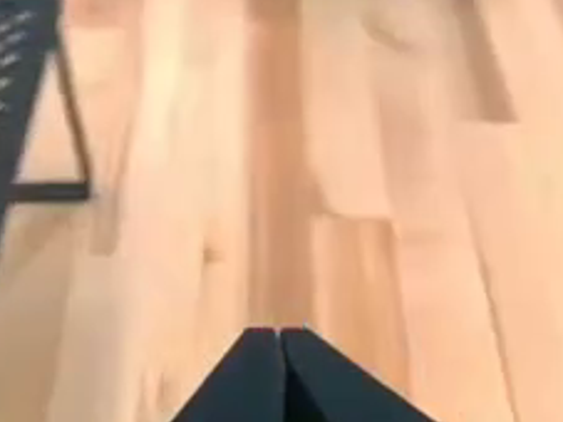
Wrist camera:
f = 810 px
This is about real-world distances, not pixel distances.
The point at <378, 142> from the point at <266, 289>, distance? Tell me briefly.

My estimate is 137 millimeters.

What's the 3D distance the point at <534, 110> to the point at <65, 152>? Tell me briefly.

Around 309 millimeters.

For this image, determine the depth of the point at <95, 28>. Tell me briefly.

612 millimeters, roughly.

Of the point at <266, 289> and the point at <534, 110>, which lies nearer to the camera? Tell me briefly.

That's the point at <266, 289>.

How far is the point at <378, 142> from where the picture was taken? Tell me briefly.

524 millimeters.

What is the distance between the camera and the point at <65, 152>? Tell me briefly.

About 516 millimeters.

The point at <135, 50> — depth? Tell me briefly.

Somewhere near 592 millimeters.

